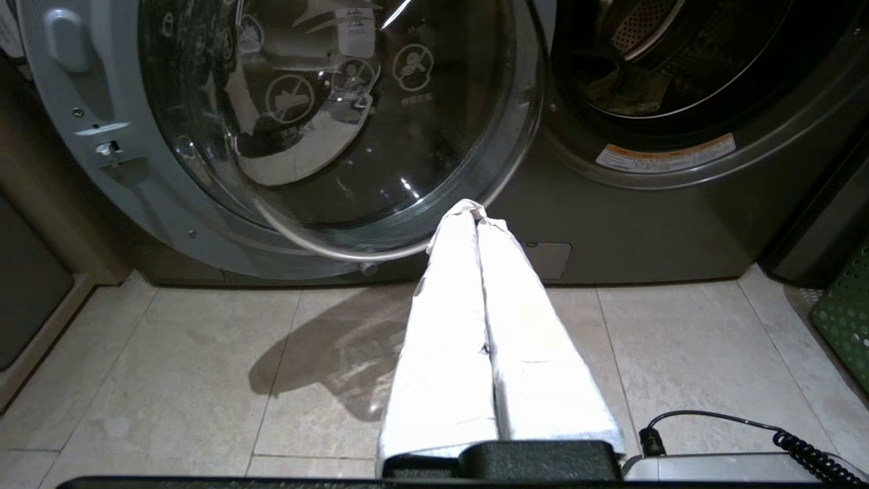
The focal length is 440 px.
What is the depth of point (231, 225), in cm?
48.8
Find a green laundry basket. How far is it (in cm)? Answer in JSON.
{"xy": [840, 311], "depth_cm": 85.0}
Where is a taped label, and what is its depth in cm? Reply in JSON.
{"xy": [635, 161], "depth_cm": 79.6}
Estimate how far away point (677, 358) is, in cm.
88.2
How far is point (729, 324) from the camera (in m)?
0.94
